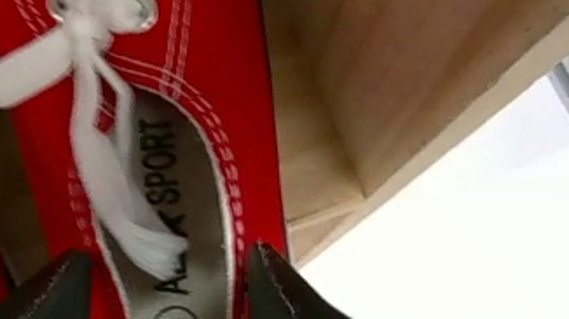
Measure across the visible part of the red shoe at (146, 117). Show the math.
Actual size ≈ 6.0 cm
Edges: (18, 132), (271, 103)
Size in pixels = sqrt((271 - 18)^2 + (132 - 103)^2) = 255 px
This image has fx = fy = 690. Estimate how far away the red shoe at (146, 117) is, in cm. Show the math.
Distance = focal length * actual size / size in pixels = 690 * 6.0 / 255 = 16.2 cm
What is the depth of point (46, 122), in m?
0.156
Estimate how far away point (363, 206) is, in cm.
21.7
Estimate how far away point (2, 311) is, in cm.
10.4
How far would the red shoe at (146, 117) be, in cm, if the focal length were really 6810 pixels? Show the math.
Distance = focal length * actual size / size in pixels = 6810 * 6.0 / 255 = 160.2 cm
